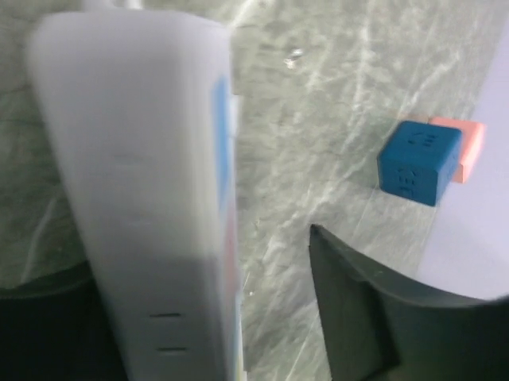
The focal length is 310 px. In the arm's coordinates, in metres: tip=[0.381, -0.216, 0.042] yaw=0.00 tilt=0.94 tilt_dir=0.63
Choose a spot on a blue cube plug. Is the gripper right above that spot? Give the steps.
Blue cube plug: pixel (417, 162)
Where the gripper would land: (203, 211)
Error right in the picture: about 0.222 m
Error up in the picture: about -0.010 m (measured parallel to the ground, though from here the point appears above the landing spot)
Picture right, in the arm's axes = (cos(yaw), sin(yaw)) = (cos(0.00), sin(0.00)) = (1.000, 0.000)
Picture up, in the arm's axes = (-sin(yaw), cos(yaw)) = (0.000, 1.000)
Move = error right * picture right + error up * picture up = 0.222 * (1.000, 0.000) + (-0.010) * (0.000, 1.000) = (0.222, -0.010) m
Goal = tip + move = (0.381, -0.216) + (0.222, -0.010) = (0.603, -0.226) m
Length of the move = sqrt(0.222^2 + (-0.010)^2) = 0.222 m
Lined up (within 0.02 m)? 0.222 >= 0.02, so no
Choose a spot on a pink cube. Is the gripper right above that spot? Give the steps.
Pink cube: pixel (472, 130)
Where the gripper would land: (203, 211)
Error right in the picture: about 0.367 m
Error up in the picture: about 0.004 m
Picture right, in the arm's axes = (cos(yaw), sin(yaw)) = (cos(0.00), sin(0.00)) = (1.000, 0.000)
Picture up, in the arm's axes = (-sin(yaw), cos(yaw)) = (0.000, 1.000)
Move = error right * picture right + error up * picture up = 0.367 * (1.000, 0.000) + 0.004 * (0.000, 1.000) = (0.367, 0.004) m
Goal = tip + move = (0.381, -0.216) + (0.367, 0.004) = (0.748, -0.212) m
Length of the move = sqrt(0.367^2 + 0.004^2) = 0.367 m
Lined up (within 0.02 m)? 0.367 >= 0.02, so no
